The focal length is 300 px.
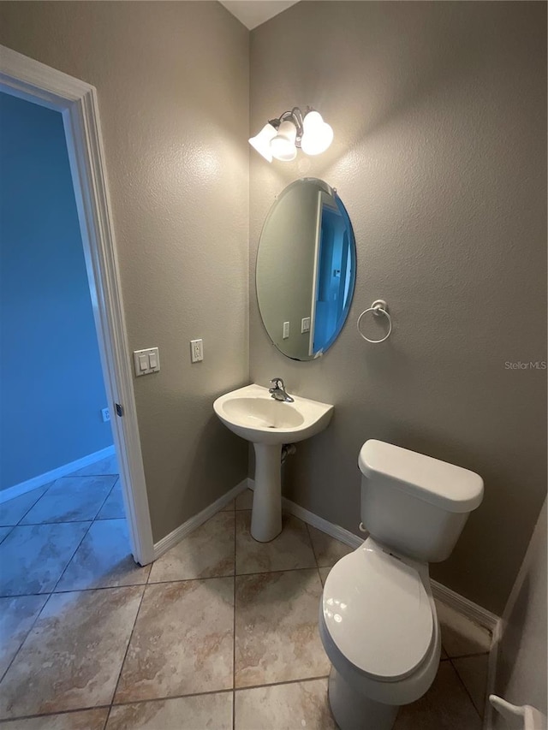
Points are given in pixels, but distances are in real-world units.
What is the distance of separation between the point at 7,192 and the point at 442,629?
3.11 metres

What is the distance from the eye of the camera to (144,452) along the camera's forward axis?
1.38 m

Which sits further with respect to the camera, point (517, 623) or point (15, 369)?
point (15, 369)

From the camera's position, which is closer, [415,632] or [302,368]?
[415,632]

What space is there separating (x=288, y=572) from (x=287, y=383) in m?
0.95

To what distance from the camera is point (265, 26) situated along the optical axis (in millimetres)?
1355

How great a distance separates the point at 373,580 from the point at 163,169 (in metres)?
1.72

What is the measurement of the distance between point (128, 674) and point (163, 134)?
205cm

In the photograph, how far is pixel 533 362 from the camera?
101 centimetres

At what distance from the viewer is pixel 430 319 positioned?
1.17 m

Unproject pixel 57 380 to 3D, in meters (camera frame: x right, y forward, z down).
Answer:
(-1.52, 2.10, 0.11)

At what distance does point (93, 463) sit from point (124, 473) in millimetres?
1300

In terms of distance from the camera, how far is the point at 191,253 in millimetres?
1384

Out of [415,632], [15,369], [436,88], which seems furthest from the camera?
[15,369]

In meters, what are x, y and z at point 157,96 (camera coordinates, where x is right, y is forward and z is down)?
(-0.44, 1.14, -1.03)

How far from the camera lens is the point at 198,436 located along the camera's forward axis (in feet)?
5.37

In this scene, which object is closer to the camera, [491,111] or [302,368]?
[491,111]

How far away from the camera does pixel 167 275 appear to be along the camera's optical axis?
1.31 meters

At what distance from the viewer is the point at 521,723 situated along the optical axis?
0.73 metres

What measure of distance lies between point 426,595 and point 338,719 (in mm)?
502

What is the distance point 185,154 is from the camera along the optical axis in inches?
49.9

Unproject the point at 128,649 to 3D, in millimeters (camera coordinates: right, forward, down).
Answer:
(-570, 1171, 1117)

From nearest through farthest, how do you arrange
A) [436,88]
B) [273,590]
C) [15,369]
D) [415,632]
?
1. [415,632]
2. [436,88]
3. [273,590]
4. [15,369]
